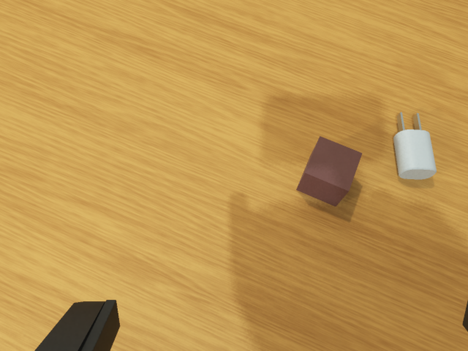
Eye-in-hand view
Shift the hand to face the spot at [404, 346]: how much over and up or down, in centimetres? 9.1 to the right and 12.4 down
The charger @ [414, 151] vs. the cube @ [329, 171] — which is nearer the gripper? cube
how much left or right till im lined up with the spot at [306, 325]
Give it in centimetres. 3.0 to the right
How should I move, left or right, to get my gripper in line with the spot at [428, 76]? right
